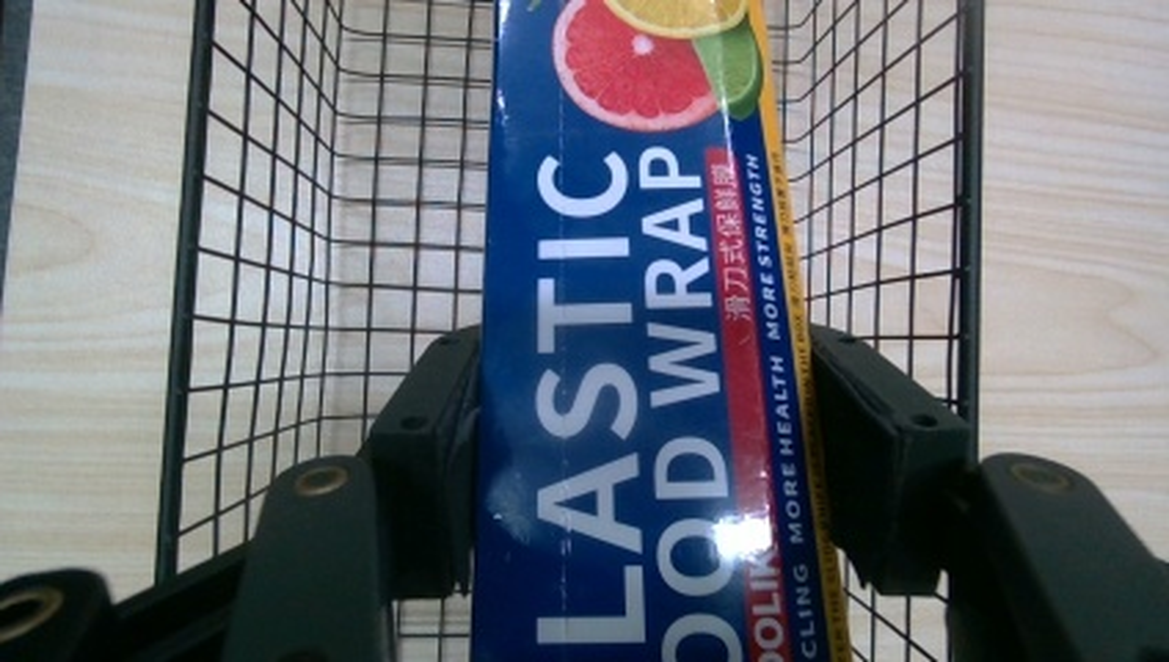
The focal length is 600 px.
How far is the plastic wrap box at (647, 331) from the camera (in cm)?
8.0
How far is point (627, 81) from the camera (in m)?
0.087
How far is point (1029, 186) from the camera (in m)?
0.206
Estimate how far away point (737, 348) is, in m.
0.076
